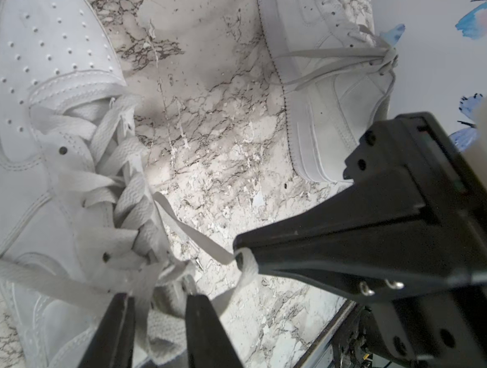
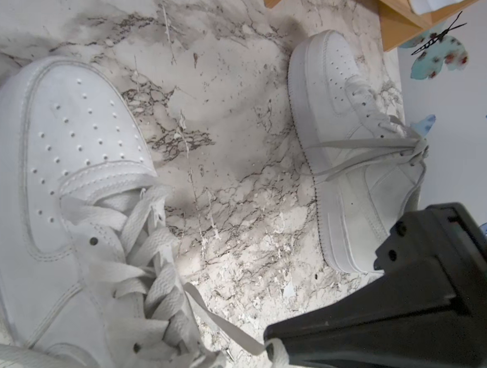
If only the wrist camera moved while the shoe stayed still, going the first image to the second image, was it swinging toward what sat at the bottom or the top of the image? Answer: the top
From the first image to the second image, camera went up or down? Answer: up
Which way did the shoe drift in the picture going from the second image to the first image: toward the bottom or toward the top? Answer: toward the top
